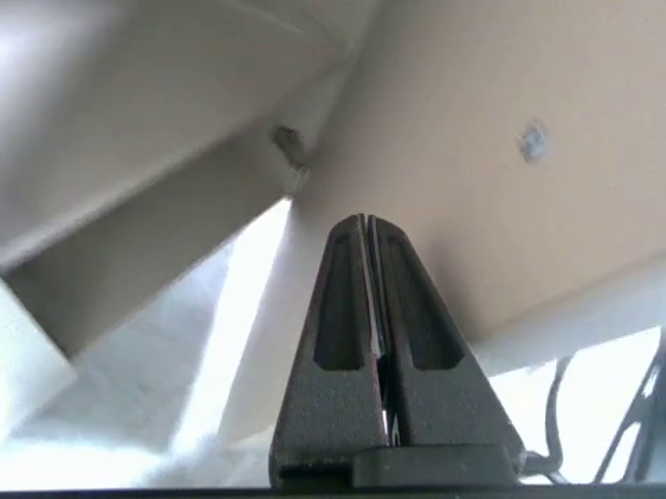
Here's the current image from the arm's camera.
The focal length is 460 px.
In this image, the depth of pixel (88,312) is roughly 0.54 metres.
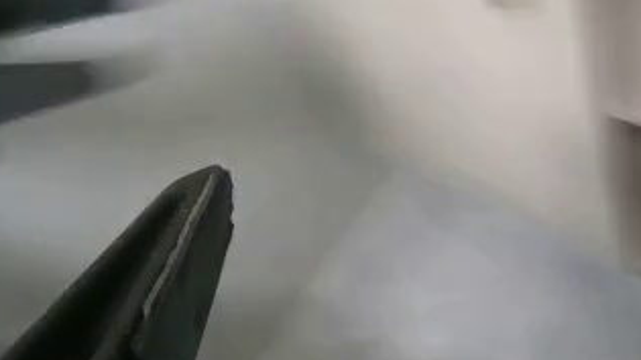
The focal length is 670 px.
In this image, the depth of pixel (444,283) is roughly 0.95 metres.
